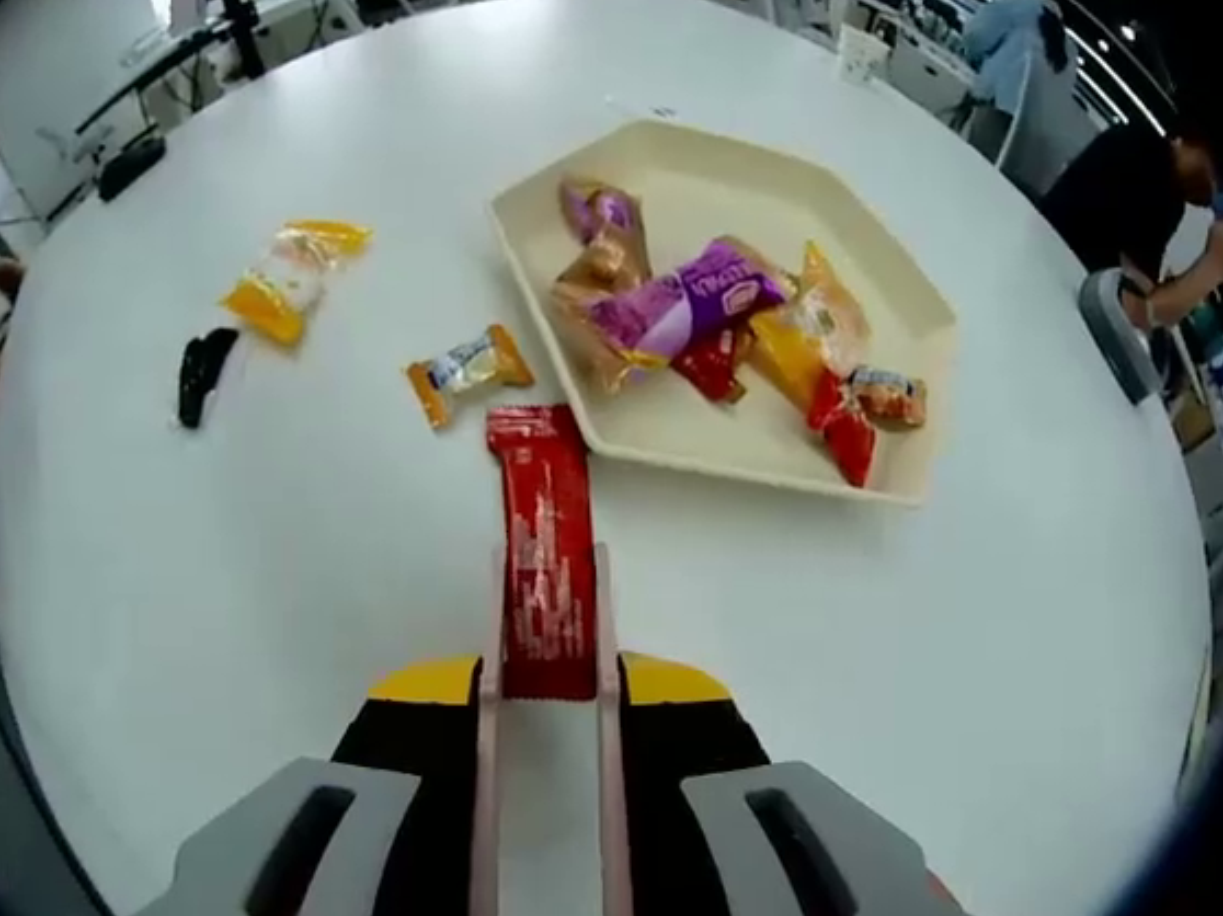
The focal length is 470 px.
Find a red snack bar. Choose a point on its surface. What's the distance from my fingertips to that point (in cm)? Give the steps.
Where the fingertips would meet: at (590, 630), depth ≈ 12.8 cm
Red snack bar: at (535, 441), depth ≈ 15.0 cm
Forward = object depth - fingertip depth = 15.0 - 12.8 = 2.2 cm
Right of the fingertips ≈ -1.6 cm
Down from the fingertips ≈ -5.5 cm
Total distance = √(forward² + right² + down²) = √(2.2² + (-1.6)² + (-5.5)²) = 6.1 cm
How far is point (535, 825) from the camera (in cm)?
10.6
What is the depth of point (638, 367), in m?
0.14
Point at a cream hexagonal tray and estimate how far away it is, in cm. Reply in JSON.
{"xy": [706, 185], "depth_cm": 21.6}
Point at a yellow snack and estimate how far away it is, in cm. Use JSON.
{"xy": [818, 331], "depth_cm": 15.1}
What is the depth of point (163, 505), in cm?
14.6
